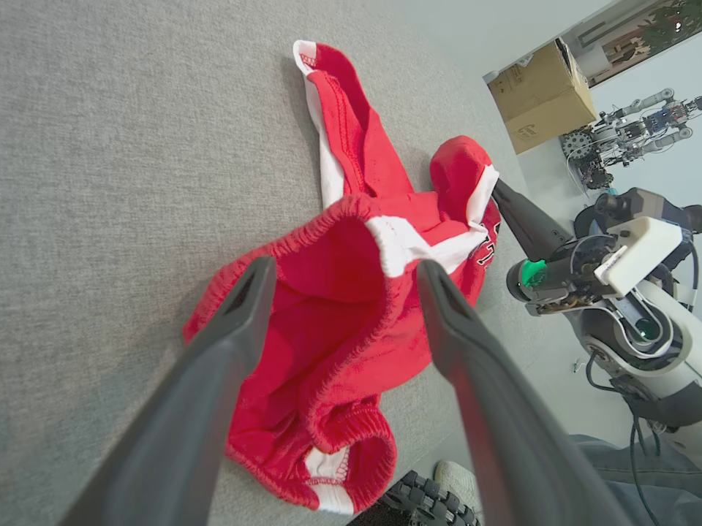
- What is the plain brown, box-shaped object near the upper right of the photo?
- A cardboard box
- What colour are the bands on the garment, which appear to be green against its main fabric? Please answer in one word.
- White
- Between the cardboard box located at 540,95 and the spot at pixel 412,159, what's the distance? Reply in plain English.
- I'd say 98.6 centimetres.
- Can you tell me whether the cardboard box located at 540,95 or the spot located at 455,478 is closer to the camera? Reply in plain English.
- It's the spot located at 455,478.
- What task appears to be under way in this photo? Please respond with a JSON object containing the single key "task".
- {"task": "manipulating a garment with robot arms"}
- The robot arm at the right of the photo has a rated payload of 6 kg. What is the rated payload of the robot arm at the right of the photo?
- 6 kg
